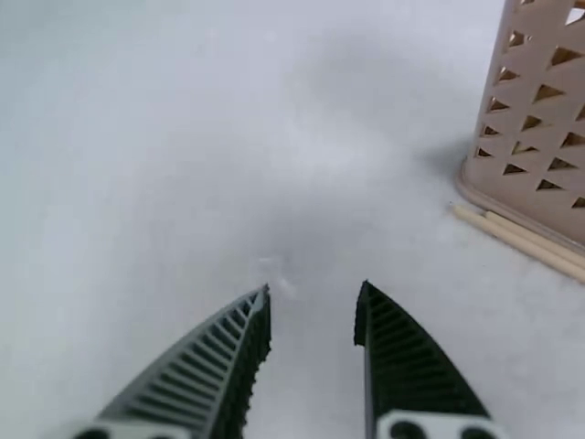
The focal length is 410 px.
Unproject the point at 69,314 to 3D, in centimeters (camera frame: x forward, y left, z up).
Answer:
(24.7, 13.4, -5.6)

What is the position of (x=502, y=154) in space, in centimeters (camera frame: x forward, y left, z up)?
(19.1, -9.6, 3.1)

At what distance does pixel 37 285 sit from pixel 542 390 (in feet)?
0.93

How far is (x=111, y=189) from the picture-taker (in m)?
0.28

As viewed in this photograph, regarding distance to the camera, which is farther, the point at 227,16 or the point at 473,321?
the point at 227,16

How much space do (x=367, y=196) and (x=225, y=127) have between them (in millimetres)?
112

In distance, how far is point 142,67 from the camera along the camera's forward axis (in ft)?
1.10

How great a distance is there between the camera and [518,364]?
182 millimetres

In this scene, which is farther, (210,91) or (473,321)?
(210,91)

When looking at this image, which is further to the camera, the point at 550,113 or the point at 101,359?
the point at 101,359

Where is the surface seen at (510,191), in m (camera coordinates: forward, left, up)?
(0.204, -0.107, 0.014)

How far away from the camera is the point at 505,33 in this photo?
14.8cm

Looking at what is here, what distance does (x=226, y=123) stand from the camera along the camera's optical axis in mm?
284

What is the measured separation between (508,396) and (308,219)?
127 mm

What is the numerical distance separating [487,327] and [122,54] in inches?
13.41

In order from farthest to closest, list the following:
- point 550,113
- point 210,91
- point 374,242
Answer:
point 210,91 > point 374,242 > point 550,113

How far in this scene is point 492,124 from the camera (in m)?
0.18

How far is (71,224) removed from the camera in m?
0.28

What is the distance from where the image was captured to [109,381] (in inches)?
8.74

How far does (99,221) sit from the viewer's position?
273 mm

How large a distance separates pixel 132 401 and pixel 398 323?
0.07 m

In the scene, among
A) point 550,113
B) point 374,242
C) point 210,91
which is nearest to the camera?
point 550,113

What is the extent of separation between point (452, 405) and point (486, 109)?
139 mm
